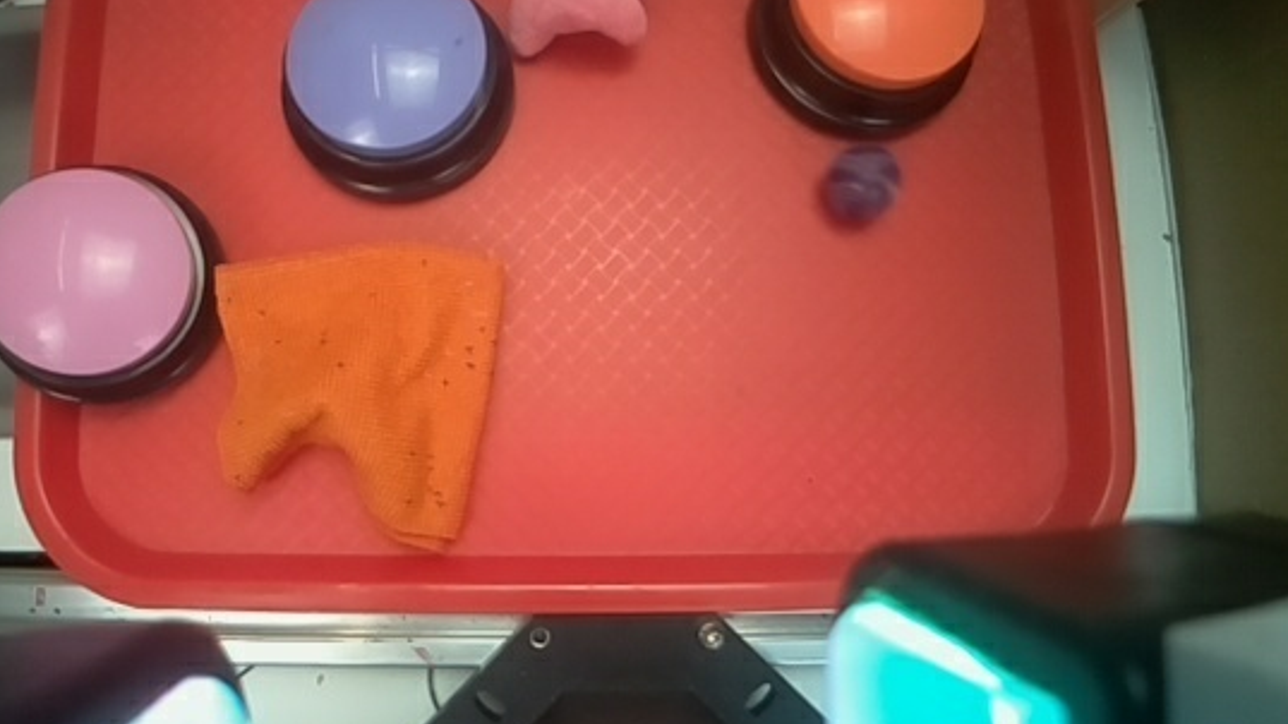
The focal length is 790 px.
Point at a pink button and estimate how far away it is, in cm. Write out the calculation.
Pixel: (87, 264)
Edge pixels: (88, 169), (88, 375)
Span in pixels = 375 - 169 = 206 px
True span ≈ 7.1 cm
Distance from the camera = focal length × true span / span in pixels = 790 × 7.1 / 206 = 27.2 cm
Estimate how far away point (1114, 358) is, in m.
0.285
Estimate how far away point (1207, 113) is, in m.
0.291
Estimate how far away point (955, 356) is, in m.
0.299
